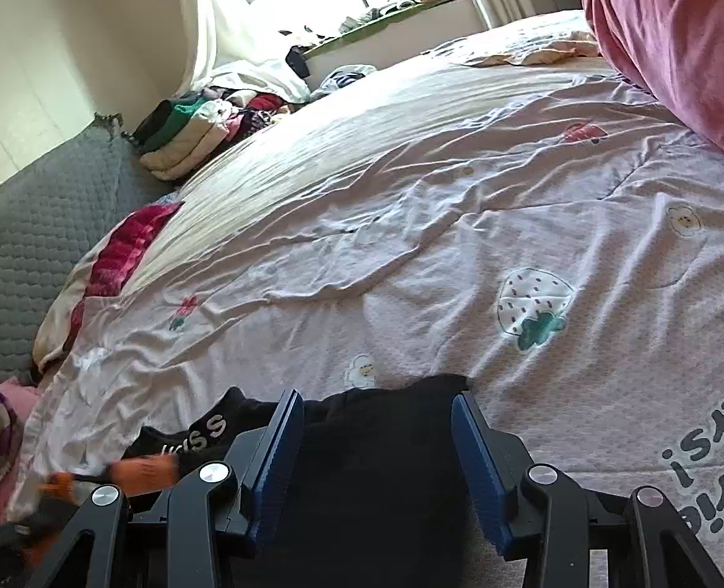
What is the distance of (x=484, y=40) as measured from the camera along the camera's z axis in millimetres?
1061

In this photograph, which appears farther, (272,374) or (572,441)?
(272,374)

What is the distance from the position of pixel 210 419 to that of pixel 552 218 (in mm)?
350

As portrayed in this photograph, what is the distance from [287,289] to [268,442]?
1.135ft

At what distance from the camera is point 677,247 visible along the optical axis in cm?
20.3

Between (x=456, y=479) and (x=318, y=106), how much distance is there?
1397 mm

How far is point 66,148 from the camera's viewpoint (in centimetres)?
128.0

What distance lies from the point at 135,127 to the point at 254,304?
2166 millimetres

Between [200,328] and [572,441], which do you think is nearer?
[572,441]

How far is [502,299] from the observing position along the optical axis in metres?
0.259

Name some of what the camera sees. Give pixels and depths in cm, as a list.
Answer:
- pale pink sheet (504, 210): 33.4 cm

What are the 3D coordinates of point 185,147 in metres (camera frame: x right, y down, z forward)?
(-0.895, -0.743, 1.675)

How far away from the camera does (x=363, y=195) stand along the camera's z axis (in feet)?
1.655

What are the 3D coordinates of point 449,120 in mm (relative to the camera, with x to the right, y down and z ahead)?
(147, -299, 593)

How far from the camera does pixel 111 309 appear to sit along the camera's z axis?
0.705 metres

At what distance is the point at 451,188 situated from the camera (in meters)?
0.410

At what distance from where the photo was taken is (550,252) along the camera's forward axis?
0.272 metres

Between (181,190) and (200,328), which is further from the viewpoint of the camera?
(181,190)
